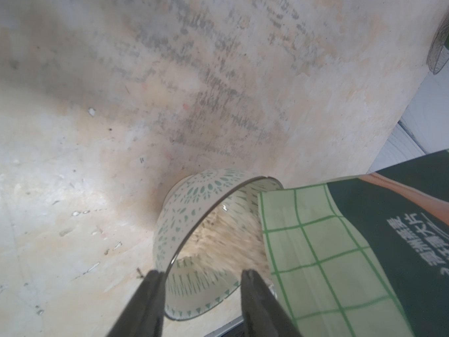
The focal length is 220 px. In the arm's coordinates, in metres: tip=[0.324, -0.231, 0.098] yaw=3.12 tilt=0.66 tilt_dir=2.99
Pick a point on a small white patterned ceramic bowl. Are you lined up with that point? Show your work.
Small white patterned ceramic bowl: pixel (194, 293)
Going straight down, the gripper lands at: (122, 175)
Gap right in the image ≈ 0.024 m
Gap up in the image ≈ -0.097 m
Image right, in the arm's axes = (cos(yaw), sin(yaw)) = (cos(3.12), sin(3.12)) = (-1.000, 0.022)
Image up, in the arm's axes = (-sin(yaw), cos(yaw)) = (-0.022, -1.000)
Move = gap right × image right + gap up × image up = 0.024 × (-1.000, 0.022) + (-0.097) × (-0.022, -1.000) = (-0.022, 0.098) m
Goal = tip + move = (0.324, -0.231) + (-0.022, 0.098) = (0.302, -0.133) m
Distance to move = √((-0.022)² + 0.098²) = 0.100 m
Lined up (within 0.02 m)? 0.100 ≥ 0.02, so no
